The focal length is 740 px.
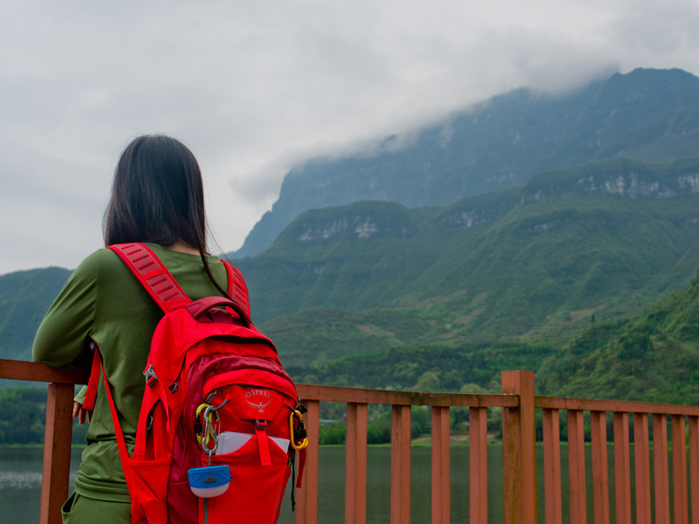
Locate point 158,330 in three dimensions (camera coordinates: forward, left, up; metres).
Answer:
(1.28, 0.33, -0.12)

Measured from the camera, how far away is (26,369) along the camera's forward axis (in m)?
1.42

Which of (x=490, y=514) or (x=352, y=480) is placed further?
(x=490, y=514)

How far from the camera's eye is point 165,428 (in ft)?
4.04

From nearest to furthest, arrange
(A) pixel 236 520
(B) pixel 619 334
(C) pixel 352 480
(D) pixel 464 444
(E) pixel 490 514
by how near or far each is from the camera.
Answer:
(A) pixel 236 520 < (C) pixel 352 480 < (E) pixel 490 514 < (D) pixel 464 444 < (B) pixel 619 334

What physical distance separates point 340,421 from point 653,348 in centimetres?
2209

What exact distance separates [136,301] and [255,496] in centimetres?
41

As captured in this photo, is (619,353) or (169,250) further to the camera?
(619,353)

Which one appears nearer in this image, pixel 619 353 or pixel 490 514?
pixel 490 514

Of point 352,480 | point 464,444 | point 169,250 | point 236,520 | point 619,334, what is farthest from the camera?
point 619,334

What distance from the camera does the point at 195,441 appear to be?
1207 mm

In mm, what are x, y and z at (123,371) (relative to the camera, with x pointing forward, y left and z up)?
(1324, 397, -193)

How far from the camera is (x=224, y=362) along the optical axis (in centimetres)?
126

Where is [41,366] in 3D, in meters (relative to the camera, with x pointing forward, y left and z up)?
(1.43, 0.58, -0.20)

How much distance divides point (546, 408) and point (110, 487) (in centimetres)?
144

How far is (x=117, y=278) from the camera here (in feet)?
4.45

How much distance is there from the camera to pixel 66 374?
1471 mm

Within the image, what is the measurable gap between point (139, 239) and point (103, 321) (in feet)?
0.66

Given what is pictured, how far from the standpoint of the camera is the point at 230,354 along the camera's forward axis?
4.20 ft

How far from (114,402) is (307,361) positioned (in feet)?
251

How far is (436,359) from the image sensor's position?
67.0 meters

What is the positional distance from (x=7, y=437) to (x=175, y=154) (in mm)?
50654

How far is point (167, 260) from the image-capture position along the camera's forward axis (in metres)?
1.41
